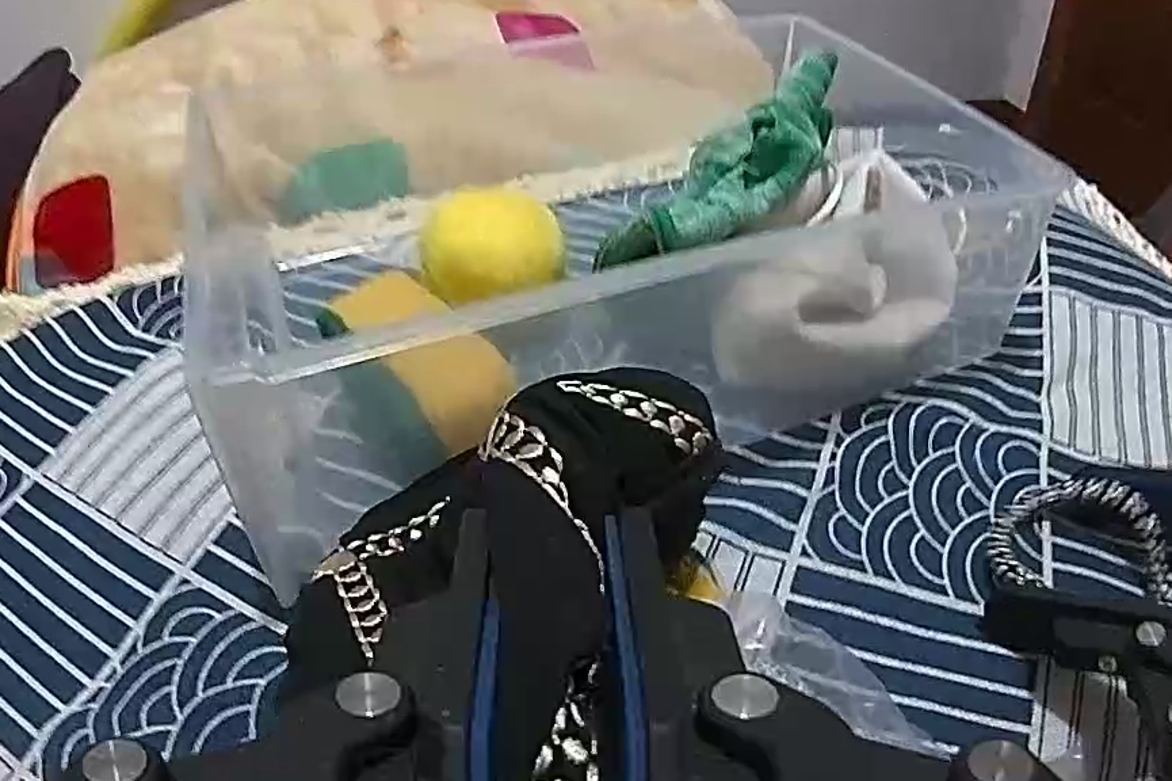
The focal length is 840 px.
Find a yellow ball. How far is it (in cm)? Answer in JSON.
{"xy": [488, 242], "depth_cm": 25.7}
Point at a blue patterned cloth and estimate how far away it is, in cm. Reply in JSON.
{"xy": [52, 585], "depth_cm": 19.5}
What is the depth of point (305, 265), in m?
0.31
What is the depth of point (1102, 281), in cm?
28.0
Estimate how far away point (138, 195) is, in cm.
54.9
